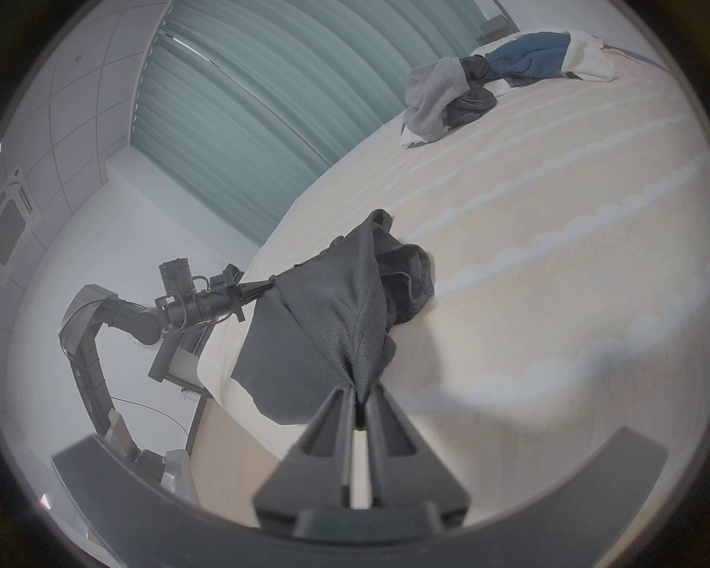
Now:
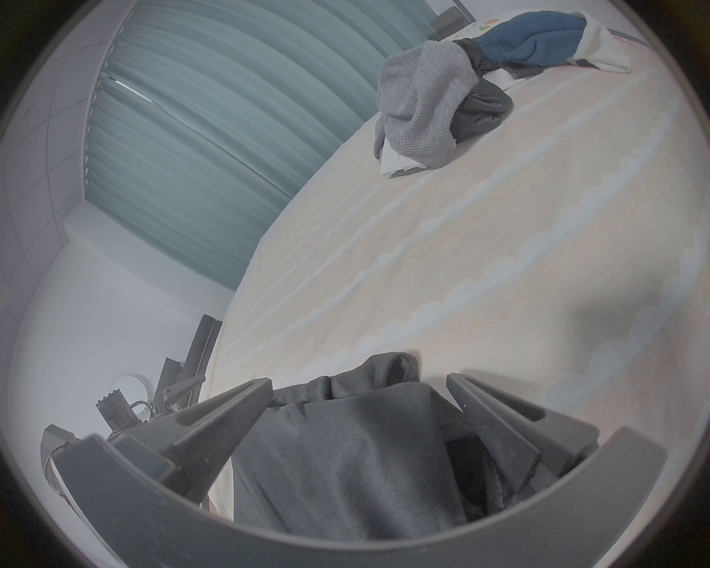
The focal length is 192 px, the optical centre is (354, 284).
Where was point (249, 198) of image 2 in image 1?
[291, 161]
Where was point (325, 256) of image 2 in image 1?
[354, 194]
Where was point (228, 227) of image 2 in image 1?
[267, 186]
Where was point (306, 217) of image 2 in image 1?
[343, 177]
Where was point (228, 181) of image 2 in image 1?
[274, 143]
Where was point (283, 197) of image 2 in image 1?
[323, 164]
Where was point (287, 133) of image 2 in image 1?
[335, 108]
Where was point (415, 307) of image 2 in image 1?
[396, 201]
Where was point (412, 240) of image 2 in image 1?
[405, 176]
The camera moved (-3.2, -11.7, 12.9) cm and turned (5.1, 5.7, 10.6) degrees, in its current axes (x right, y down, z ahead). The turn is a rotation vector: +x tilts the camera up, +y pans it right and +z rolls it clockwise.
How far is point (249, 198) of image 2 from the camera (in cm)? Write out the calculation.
Same point in image 1: (291, 161)
Lens distortion: too large to triangulate
Estimated depth ≈ 136.6 cm
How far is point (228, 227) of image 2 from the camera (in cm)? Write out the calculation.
Same point in image 1: (267, 186)
Lens distortion: too large to triangulate
Estimated depth ≈ 155.4 cm
